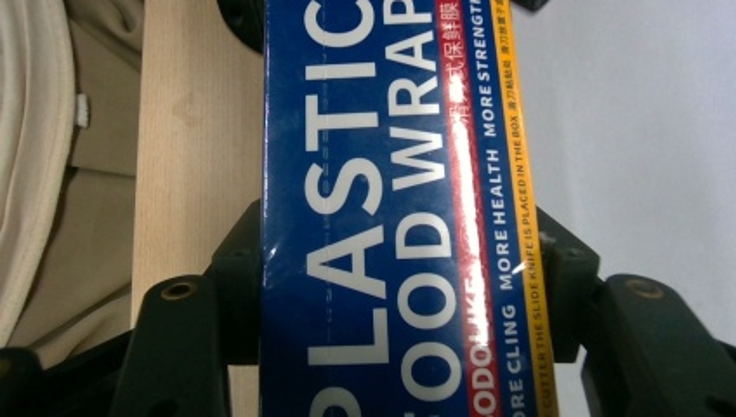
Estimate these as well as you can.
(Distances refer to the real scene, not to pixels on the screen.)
how far apart the point at (202, 362) and the point at (170, 195)
~160 millimeters
Depth-wise, the point at (170, 195) or the point at (408, 40): which comes first?
the point at (408, 40)
nearer the camera? the point at (299, 225) or the point at (604, 191)
the point at (299, 225)
What distance separates the point at (138, 99) from the camera?
~213 millimeters
What's the distance to the point at (452, 99) from the camera position?
~62 millimeters
what is distance of the point at (202, 362) to the camera
~50 millimeters
What's the straight distance from the point at (299, 225) over to the point at (408, 40)?
~36 millimeters
Can you estimate how far the point at (604, 191) is from the point at (452, 99)?
~142 millimeters
